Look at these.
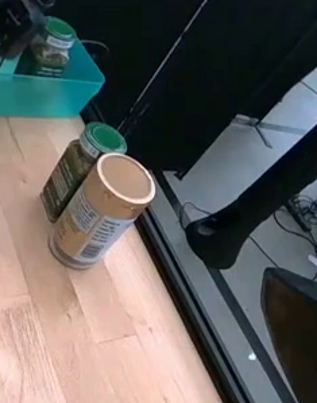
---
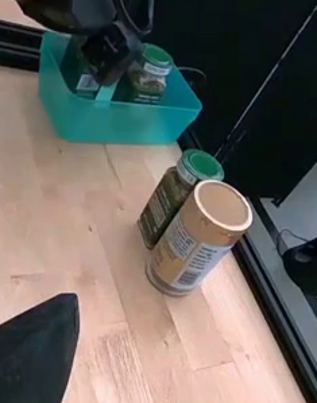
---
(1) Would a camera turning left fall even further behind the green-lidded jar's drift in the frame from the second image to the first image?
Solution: no
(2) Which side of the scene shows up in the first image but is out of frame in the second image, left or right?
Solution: right
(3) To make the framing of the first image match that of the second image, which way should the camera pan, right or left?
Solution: left
